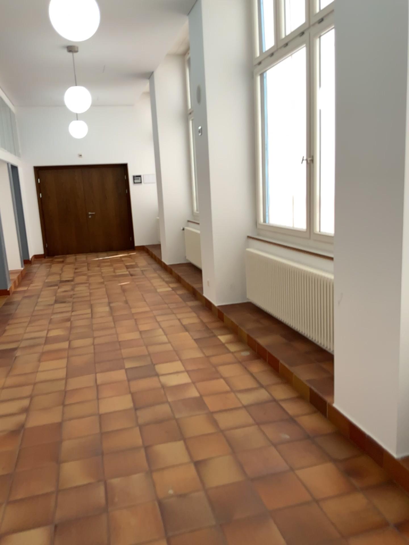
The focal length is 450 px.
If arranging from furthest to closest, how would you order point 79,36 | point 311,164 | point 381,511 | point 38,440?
point 311,164, point 79,36, point 38,440, point 381,511

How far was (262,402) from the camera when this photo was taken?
317 centimetres

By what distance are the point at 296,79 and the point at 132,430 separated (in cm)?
336

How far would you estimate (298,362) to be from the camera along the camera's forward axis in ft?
11.9

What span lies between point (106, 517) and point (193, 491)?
0.44 m

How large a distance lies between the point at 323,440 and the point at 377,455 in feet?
1.05

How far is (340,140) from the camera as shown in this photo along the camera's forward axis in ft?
8.43

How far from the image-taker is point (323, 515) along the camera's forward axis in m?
2.10

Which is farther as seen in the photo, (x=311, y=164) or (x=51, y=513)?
(x=311, y=164)

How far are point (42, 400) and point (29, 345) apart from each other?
132 centimetres

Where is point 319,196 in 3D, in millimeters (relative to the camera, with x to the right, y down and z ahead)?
(1030, -628, 4008)

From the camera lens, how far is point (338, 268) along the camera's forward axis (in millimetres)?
2742

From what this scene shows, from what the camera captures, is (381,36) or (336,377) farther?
(336,377)

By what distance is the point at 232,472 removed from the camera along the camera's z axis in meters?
2.43

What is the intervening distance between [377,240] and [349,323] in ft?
1.89

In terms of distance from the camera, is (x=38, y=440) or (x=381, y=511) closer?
(x=381, y=511)

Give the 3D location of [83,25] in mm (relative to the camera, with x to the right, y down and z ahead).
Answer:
(-856, -1712, 3203)

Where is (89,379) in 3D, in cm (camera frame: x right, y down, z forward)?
(-94, 92, 370)

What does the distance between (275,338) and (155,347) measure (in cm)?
115

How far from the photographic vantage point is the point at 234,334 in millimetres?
4609

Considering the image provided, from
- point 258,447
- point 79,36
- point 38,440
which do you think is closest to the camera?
point 258,447

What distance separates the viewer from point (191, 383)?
353 cm

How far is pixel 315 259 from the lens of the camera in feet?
12.7
